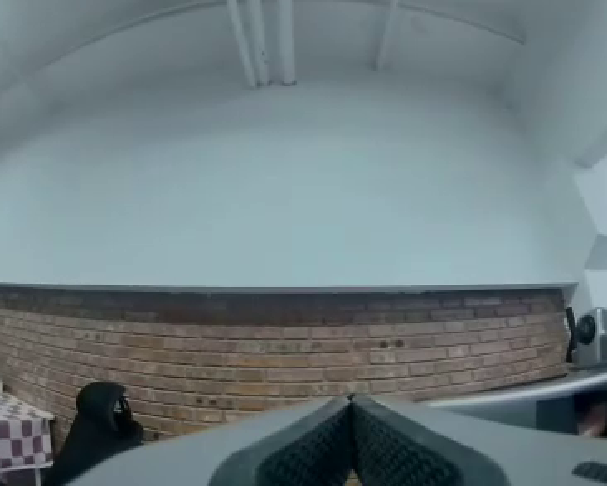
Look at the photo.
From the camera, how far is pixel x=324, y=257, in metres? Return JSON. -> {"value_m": 1.025}
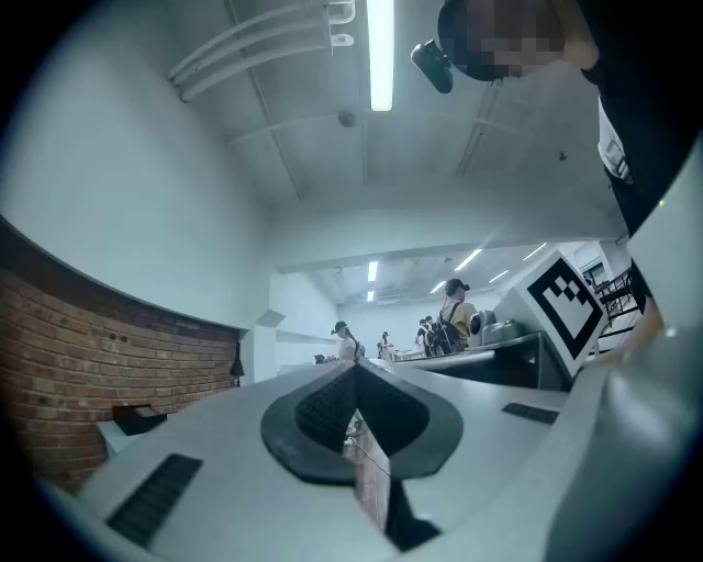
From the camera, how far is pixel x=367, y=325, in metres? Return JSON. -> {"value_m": 5.398}
